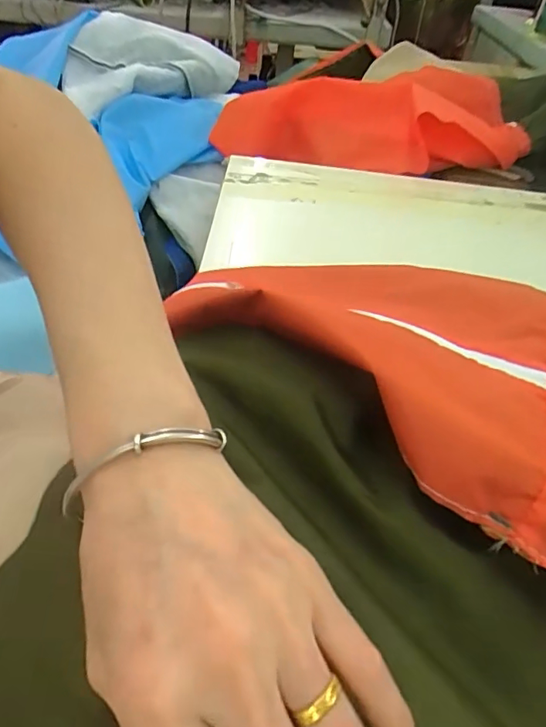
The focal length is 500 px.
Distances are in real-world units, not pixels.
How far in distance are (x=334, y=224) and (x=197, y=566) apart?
432mm

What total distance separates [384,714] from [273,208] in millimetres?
428

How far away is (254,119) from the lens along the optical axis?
0.611m

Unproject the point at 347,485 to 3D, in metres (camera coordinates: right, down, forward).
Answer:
(0.034, 0.056, 0.233)

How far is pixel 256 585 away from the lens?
0.154m

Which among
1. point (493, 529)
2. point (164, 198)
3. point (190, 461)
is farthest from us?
point (164, 198)

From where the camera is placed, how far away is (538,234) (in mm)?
512

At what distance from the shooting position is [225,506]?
175mm

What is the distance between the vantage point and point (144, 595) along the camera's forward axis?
0.149 metres

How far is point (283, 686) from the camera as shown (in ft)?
0.471

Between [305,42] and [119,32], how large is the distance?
1.878 ft

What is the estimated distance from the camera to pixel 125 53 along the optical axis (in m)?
0.656

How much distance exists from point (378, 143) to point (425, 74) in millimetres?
96

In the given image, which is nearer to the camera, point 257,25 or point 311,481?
point 311,481

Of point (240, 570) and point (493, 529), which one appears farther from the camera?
point (493, 529)

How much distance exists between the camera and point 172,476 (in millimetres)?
177

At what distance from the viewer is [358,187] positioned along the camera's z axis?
52.3 centimetres

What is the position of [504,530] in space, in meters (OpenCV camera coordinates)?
(0.094, 0.068, 0.209)

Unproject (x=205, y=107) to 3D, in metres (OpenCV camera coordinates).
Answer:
(-0.094, -0.352, 0.685)

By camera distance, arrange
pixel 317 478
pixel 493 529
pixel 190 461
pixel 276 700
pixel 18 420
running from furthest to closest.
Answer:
pixel 18 420 > pixel 317 478 > pixel 493 529 > pixel 190 461 > pixel 276 700

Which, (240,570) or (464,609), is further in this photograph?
(464,609)

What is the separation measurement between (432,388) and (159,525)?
140 mm

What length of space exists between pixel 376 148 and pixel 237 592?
0.619 m
